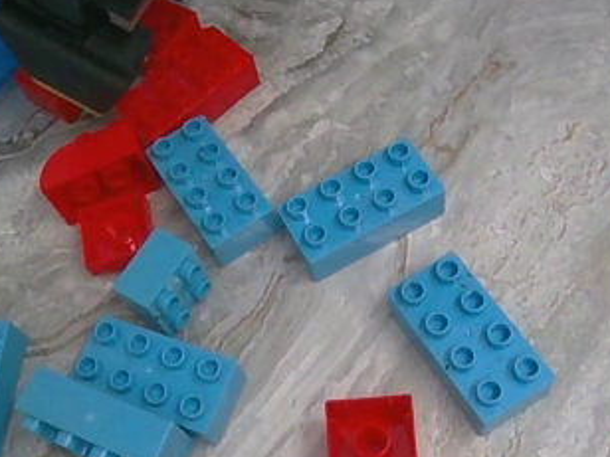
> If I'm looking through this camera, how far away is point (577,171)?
approx. 13.4 inches
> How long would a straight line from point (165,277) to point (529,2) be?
approx. 8.7 inches
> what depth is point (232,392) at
approx. 11.9 inches
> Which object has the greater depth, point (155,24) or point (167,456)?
point (155,24)
